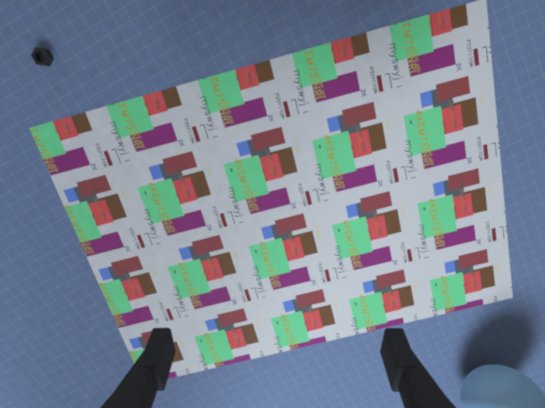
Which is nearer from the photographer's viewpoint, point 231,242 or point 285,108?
point 285,108

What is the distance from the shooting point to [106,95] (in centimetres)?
21.8

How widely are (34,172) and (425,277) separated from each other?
28.5 centimetres

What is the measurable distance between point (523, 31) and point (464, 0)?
4.3 centimetres

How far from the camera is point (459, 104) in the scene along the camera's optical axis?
0.222m

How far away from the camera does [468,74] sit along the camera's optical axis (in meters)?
0.217

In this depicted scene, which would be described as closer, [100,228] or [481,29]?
[481,29]

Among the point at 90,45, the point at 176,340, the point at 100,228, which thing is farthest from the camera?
the point at 176,340

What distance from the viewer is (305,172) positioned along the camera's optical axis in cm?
23.2

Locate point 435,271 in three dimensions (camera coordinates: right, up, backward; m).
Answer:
(0.121, -0.050, -0.253)

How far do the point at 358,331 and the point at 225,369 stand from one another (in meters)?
0.111

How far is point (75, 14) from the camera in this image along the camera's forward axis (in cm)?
20.6

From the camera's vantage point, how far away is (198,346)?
0.267 metres

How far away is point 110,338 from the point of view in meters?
0.265

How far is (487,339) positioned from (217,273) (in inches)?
8.59

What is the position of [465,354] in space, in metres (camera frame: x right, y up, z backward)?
(0.154, -0.121, -0.273)

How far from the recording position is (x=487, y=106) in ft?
0.731
